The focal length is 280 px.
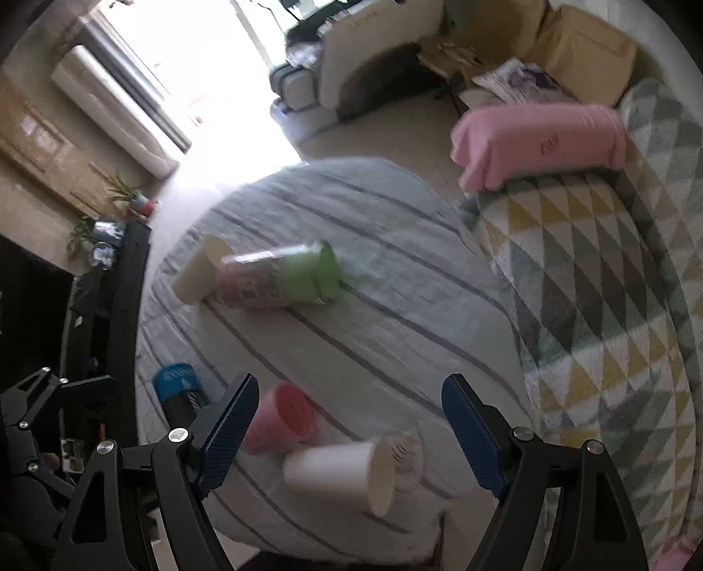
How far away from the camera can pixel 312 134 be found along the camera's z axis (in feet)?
5.199

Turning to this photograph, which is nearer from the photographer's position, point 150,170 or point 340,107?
point 340,107

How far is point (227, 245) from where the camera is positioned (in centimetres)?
38.1

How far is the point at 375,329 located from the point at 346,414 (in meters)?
0.094

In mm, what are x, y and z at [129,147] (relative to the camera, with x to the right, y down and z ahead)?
(-1904, -1248, 1661)

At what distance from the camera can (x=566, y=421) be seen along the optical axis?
0.446 meters

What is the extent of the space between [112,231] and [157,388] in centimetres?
190.9

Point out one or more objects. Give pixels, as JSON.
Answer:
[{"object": "dark TV stand", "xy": [101, 289]}]

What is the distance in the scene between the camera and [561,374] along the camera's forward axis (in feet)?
1.613

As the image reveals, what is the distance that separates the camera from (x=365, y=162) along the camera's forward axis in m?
0.396

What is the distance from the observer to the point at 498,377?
0.242 meters

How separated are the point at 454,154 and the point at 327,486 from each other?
0.857m

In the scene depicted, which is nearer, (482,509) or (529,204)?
(482,509)

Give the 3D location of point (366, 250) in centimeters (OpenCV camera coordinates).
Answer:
(1.7, -4.1, 33.2)

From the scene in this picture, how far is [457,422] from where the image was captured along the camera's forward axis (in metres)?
0.094

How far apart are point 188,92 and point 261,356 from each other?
3216 mm

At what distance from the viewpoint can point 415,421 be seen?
0.243m

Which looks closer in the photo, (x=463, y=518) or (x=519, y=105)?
(x=463, y=518)
